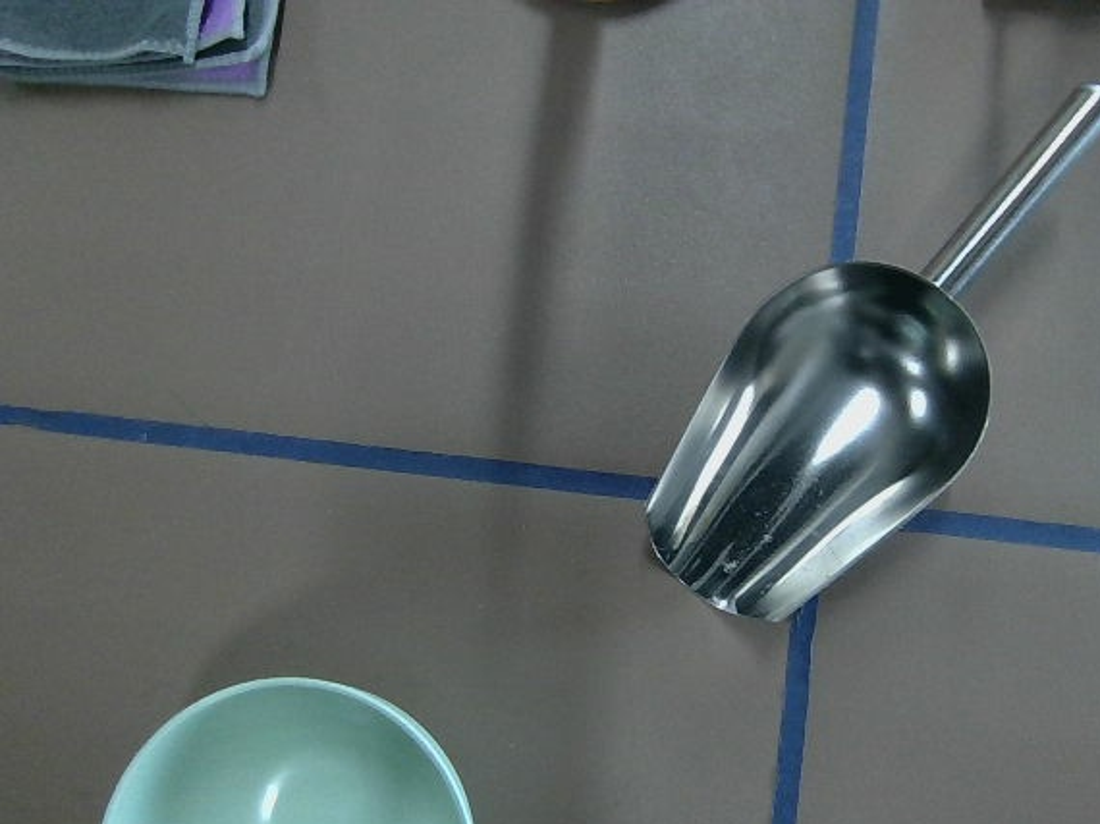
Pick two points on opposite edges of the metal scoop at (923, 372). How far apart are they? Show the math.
Physical size ≈ 8.4 cm
Edges: (837, 265), (979, 440)
Size in pixels = √((979 - 837)² + (440 - 265)²) = 225 px
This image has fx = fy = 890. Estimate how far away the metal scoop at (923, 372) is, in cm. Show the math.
Depth = focal length × physical size / size in pixels = 890 × 8.4 / 225 = 33.2 cm
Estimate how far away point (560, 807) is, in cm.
36.4
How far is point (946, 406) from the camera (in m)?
0.34
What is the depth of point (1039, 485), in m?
0.37
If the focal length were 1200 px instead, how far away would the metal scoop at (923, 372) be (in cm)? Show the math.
Depth = focal length × physical size / size in pixels = 1200 × 8.4 / 225 = 44.8 cm
